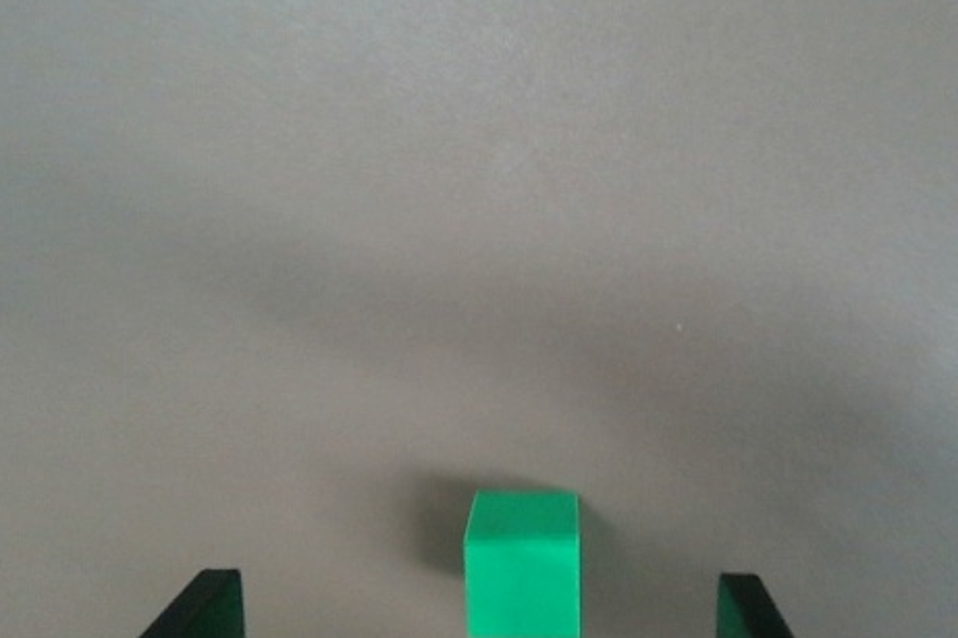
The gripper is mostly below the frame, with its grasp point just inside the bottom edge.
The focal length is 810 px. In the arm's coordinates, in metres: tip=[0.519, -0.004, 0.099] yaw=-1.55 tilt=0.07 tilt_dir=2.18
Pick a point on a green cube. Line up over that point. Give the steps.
Green cube: pixel (522, 535)
Where the gripper would land: (510, 502)
Offset right in the image ≈ 0.004 m
Offset up in the image ≈ -0.004 m
Image right, in the arm's axes = (cos(yaw), sin(yaw)) = (cos(-1.55), sin(-1.55)) = (0.021, -1.000)
Image up, in the arm's axes = (-sin(yaw), cos(yaw)) = (1.000, 0.021)
Move = offset right × image right + offset up × image up = 0.004 × (0.021, -1.000) + (-0.004) × (1.000, 0.021) = (-0.004, -0.004) m
Goal = tip + move = (0.519, -0.004) + (-0.004, -0.004) = (0.515, -0.008) m
Length of the move = √((-0.004)² + (-0.004)²) = 0.006 m
Lined up already (within 0.02 m)? 0.006 < 0.02, so yes
